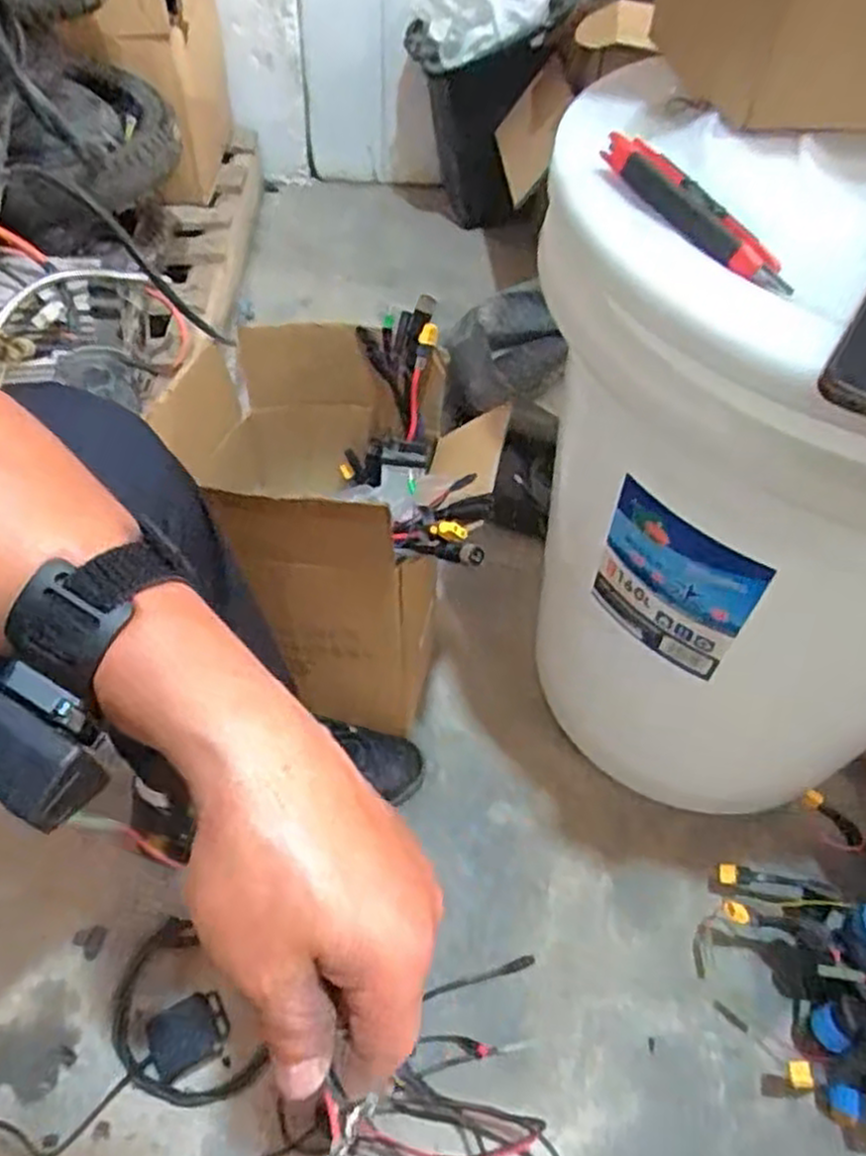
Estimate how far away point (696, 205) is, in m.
0.39
